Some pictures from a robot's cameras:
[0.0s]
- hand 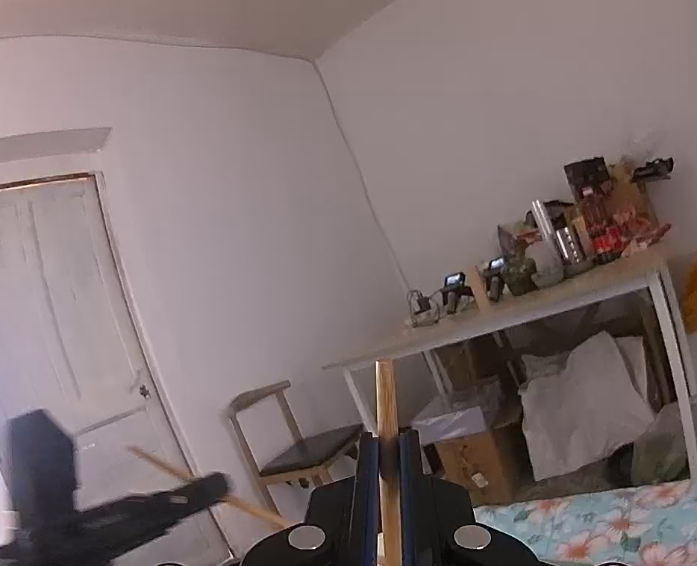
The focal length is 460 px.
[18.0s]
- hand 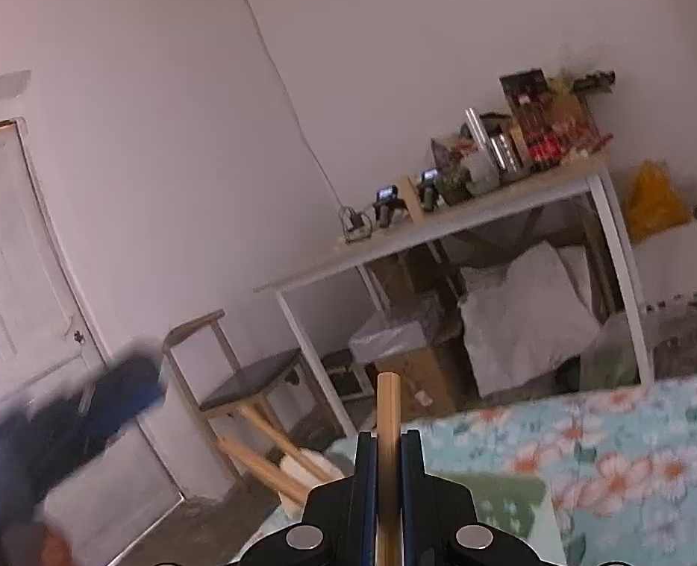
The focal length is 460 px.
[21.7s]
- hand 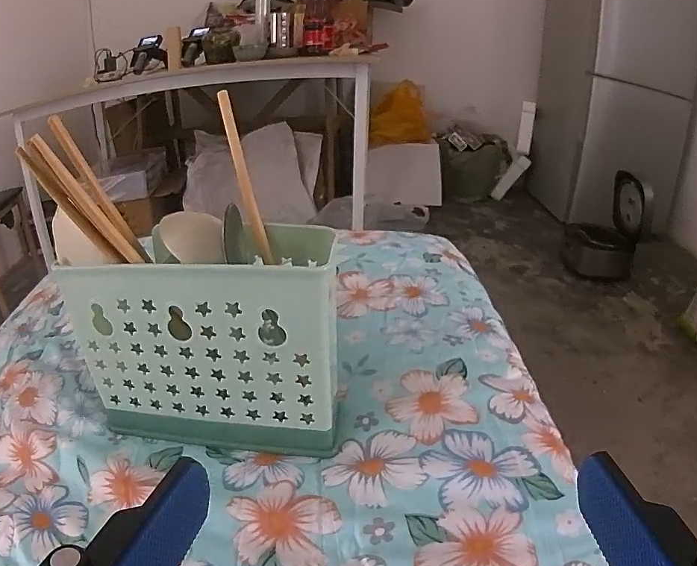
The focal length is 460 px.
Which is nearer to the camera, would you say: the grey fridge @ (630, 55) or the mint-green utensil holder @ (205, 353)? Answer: mint-green utensil holder
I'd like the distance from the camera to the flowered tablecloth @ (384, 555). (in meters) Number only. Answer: 0.22
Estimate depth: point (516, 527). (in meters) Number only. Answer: 0.23
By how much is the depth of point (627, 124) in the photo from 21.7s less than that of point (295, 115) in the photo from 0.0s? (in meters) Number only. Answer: 1.16
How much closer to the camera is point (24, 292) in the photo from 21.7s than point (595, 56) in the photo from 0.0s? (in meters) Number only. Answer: 0.40
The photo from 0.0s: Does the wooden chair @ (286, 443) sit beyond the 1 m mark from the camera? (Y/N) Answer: Y
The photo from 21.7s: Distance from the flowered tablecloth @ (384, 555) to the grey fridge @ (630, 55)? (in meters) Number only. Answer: 2.05
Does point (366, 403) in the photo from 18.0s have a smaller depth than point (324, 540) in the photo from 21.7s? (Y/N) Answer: N
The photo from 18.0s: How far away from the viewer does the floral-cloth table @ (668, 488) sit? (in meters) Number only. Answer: 0.27
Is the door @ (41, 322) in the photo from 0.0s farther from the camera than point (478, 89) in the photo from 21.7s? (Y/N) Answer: N
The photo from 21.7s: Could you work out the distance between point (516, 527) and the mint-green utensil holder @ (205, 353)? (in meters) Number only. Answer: 0.21
